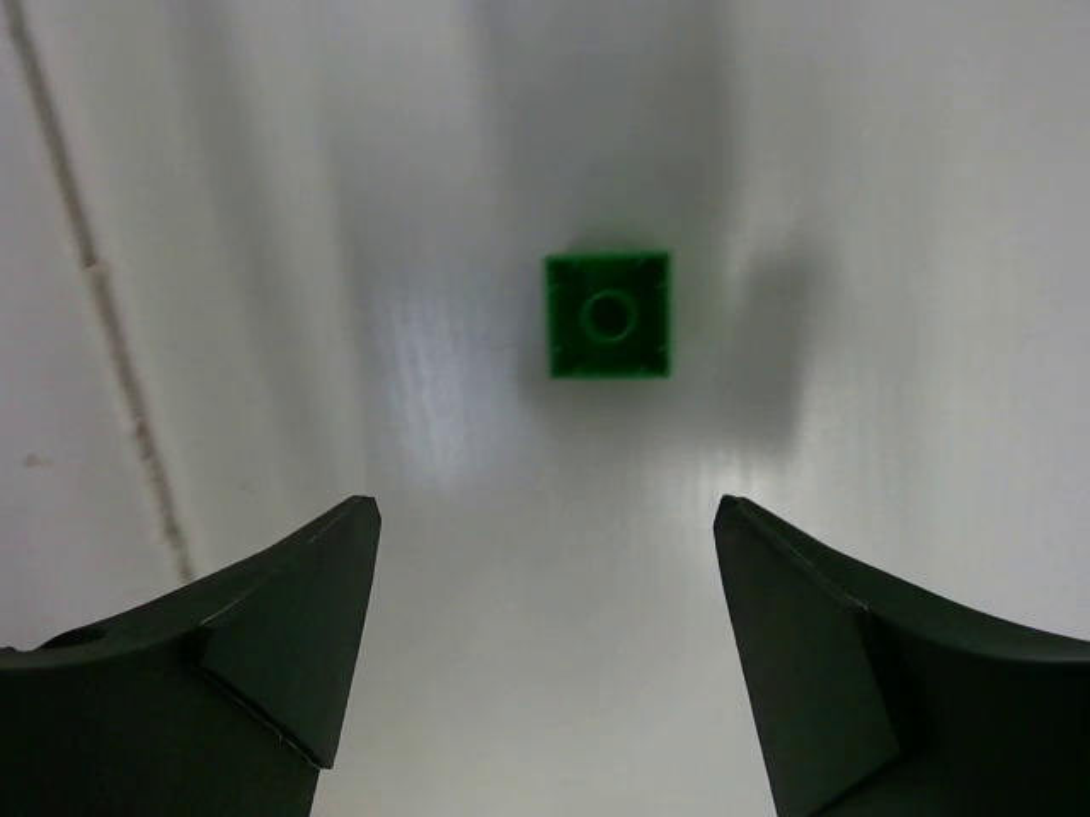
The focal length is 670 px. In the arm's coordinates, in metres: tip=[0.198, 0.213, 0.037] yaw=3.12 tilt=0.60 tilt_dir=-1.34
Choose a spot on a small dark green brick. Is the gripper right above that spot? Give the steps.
Small dark green brick: at (607, 314)
Going straight down, the gripper lands at: (577, 440)
Offset right in the picture ≈ 0.010 m
Offset up in the picture ≈ 0.040 m
Picture right, in the arm's axes = (cos(yaw), sin(yaw)) = (cos(3.12), sin(3.12)) = (-1.000, 0.022)
Picture up, in the arm's axes = (-sin(yaw), cos(yaw)) = (-0.022, -1.000)
Move = offset right * picture right + offset up * picture up = 0.010 * (-1.000, 0.022) + 0.040 * (-0.022, -1.000) = (-0.011, -0.040) m
Goal = tip + move = (0.198, 0.213) + (-0.011, -0.040) = (0.187, 0.173) m
Length of the move = sqrt((-0.011)^2 + (-0.040)^2) = 0.041 m
Lined up (within 0.02 m)? 0.041 >= 0.02, so no
